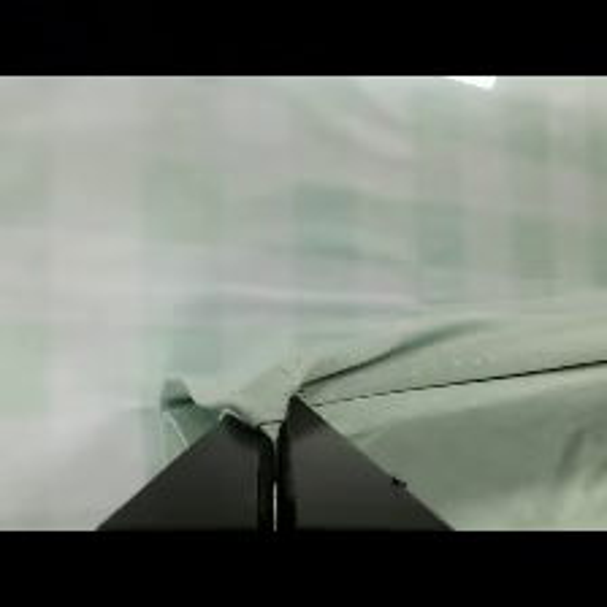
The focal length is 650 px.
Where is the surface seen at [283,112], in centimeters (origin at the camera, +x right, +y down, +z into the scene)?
(0.0, -9.9, 32.0)

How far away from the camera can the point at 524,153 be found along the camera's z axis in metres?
0.401

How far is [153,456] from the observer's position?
278 mm

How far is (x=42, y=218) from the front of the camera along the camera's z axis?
0.260 m

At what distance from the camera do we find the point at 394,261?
0.347 m

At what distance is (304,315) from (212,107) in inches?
4.21

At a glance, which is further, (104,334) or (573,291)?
(573,291)

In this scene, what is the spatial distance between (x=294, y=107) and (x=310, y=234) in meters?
0.064

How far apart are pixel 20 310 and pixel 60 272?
0.022 meters

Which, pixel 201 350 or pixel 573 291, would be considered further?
pixel 573 291

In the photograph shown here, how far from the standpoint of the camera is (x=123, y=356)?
0.275 metres

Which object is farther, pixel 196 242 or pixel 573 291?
pixel 573 291

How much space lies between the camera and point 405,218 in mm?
353

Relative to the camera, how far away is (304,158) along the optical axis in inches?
12.79

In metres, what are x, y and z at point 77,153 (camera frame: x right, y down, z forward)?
(-0.085, -0.066, 0.268)

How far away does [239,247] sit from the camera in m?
0.304

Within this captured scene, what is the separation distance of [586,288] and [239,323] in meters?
0.245

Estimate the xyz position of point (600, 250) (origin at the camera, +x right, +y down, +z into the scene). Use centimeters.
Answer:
(20.9, -4.2, 42.8)

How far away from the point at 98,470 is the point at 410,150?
23.0 cm

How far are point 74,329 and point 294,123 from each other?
0.147 meters

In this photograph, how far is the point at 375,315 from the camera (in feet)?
1.111
